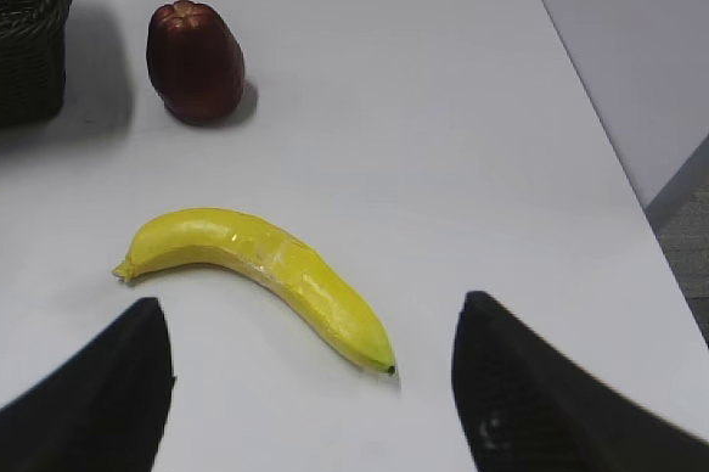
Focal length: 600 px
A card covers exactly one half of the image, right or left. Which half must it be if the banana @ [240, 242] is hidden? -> left
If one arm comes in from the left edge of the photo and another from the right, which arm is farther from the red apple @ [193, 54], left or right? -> right
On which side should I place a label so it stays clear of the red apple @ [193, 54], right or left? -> right
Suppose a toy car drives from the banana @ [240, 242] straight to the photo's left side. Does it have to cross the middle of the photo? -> no
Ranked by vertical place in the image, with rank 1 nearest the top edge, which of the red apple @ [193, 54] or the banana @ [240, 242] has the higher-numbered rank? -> the banana
